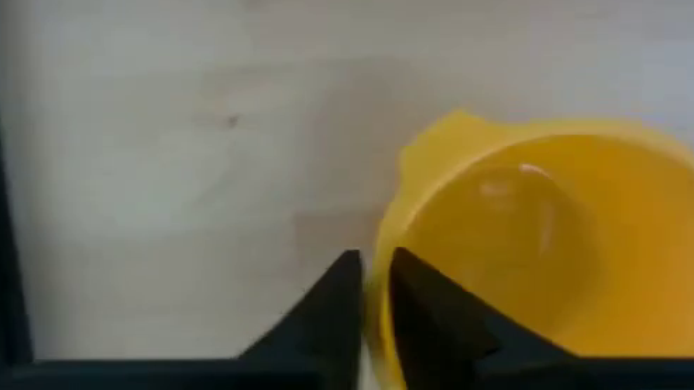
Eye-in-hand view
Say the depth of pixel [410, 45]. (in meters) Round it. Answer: 0.17 meters
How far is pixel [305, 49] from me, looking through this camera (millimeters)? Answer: 171 millimeters
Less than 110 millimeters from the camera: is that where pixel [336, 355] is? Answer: yes
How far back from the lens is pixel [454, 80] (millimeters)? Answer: 172 millimeters
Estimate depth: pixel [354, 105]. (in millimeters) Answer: 172 millimeters
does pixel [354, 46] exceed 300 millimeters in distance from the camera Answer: no
